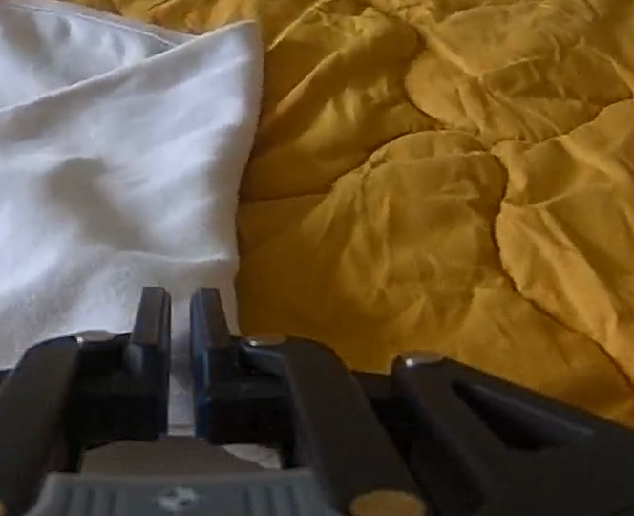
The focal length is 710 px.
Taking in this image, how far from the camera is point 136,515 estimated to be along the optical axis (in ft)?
0.189

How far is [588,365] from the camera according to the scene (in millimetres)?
185

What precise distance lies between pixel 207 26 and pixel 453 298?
214 millimetres

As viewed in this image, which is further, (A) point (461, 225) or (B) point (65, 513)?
(A) point (461, 225)

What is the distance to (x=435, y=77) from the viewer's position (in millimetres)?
295

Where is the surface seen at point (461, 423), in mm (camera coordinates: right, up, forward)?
(17, -19, 79)

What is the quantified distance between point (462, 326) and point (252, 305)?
6.0 centimetres

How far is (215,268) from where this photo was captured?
183mm

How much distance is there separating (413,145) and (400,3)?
0.135m

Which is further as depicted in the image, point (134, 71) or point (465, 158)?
point (134, 71)

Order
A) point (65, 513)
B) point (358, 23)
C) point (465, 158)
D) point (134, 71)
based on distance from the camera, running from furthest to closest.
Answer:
point (358, 23)
point (134, 71)
point (465, 158)
point (65, 513)

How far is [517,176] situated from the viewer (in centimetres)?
24.2

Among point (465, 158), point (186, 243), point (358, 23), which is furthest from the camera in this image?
point (358, 23)

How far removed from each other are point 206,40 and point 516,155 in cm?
14.5

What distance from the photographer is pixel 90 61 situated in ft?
1.019

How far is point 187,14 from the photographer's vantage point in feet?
1.174

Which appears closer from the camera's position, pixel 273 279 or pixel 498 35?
pixel 273 279

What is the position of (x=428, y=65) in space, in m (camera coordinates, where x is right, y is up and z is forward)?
(0.050, 0.082, 0.303)

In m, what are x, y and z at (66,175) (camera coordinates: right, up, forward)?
(-0.082, 0.026, 0.223)

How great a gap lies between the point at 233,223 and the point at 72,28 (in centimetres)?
18.1

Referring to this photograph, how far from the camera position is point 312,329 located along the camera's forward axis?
0.200 m

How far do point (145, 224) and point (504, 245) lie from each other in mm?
111

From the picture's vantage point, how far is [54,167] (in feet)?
0.737
